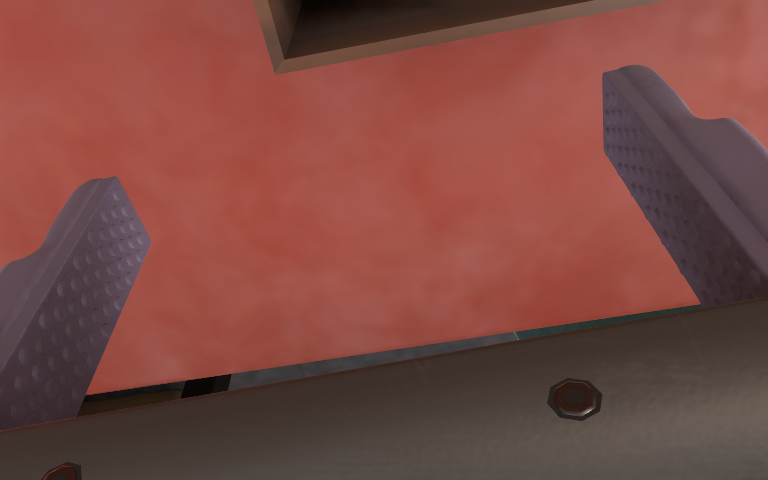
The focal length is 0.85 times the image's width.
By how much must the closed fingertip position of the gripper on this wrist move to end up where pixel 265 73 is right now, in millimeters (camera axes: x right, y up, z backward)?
(-39, 44, -91)

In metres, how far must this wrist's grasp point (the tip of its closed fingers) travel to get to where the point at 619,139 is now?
0.057

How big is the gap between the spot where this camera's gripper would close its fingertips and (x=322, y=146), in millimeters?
112

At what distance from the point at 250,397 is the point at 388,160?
0.666ft

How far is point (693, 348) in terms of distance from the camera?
0.200ft

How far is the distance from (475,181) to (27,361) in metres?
0.195

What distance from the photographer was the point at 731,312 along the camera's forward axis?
0.063m

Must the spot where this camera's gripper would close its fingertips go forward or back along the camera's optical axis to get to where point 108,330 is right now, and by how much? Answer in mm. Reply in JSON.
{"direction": "back", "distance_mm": 18}

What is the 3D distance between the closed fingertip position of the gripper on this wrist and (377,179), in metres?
0.118

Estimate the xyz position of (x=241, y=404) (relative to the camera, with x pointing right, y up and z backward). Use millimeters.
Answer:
(-15, -17, -67)

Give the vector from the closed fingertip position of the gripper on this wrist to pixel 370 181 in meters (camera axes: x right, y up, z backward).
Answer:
(0.000, 0.006, -0.118)

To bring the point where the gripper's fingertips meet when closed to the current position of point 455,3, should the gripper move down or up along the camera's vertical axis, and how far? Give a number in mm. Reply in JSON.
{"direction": "up", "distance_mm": 39}

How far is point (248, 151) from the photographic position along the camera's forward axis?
0.261 meters

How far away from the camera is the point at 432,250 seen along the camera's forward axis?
29.0 cm

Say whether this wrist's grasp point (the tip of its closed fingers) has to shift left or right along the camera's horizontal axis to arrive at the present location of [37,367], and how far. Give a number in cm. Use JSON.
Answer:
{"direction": "left", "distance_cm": 5.3}

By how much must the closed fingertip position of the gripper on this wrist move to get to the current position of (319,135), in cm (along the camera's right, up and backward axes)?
(-2.0, 2.3, -10.6)

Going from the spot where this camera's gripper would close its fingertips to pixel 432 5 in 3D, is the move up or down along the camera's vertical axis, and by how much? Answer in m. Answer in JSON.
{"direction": "up", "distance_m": 0.040}

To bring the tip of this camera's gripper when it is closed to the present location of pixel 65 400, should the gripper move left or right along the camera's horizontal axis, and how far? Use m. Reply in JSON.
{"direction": "left", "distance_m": 0.051}

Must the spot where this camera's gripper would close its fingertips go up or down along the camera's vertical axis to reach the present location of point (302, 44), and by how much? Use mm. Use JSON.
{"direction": "up", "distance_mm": 28}

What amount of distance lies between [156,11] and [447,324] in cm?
18.6
